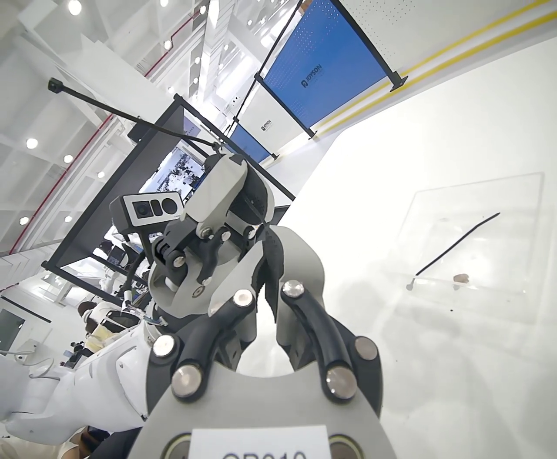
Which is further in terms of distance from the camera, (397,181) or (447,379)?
(397,181)

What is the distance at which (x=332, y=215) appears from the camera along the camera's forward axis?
0.368 meters

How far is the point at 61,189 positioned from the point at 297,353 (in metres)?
5.537

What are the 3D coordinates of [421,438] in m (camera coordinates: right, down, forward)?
(0.101, 0.135, 0.131)

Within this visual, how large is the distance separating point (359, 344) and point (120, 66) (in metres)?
4.502

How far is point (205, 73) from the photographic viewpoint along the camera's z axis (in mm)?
4491

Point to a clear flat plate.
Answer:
(500, 195)

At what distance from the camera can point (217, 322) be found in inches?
2.94

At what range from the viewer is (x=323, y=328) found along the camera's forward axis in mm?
69

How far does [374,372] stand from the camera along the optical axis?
6.2cm

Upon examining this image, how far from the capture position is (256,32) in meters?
3.936

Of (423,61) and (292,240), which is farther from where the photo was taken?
(423,61)

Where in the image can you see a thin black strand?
[257,208]

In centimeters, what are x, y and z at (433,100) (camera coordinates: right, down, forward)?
(27.8, -23.5, 32.7)

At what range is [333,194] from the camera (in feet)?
1.332

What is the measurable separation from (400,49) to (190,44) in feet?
14.109

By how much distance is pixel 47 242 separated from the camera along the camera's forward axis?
400.7 cm

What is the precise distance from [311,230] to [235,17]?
5.633 metres

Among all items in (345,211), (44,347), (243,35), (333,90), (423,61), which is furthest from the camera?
(243,35)
